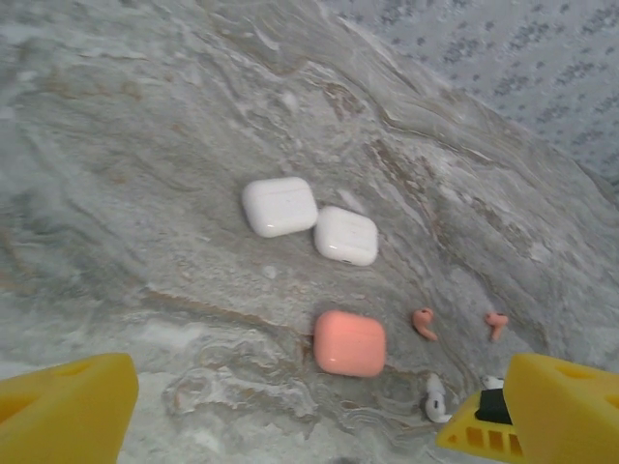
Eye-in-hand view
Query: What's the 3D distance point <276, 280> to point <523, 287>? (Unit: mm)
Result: 336 mm.
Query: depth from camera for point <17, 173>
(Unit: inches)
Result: 8.6 in.
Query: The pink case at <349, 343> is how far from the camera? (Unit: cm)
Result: 27.5 cm.
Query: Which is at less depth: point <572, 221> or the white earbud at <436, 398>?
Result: The white earbud at <436, 398>.
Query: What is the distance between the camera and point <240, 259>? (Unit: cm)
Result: 27.5 cm.
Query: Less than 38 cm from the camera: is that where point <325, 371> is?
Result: Yes.
